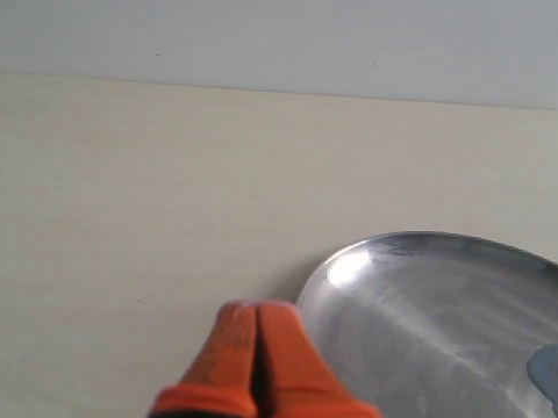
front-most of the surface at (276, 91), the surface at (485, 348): the surface at (485, 348)
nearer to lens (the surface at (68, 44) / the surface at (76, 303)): the surface at (76, 303)
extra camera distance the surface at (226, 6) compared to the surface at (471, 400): 27.1 centimetres
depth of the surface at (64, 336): 34.4 centimetres
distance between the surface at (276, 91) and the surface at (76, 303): 39.9 centimetres
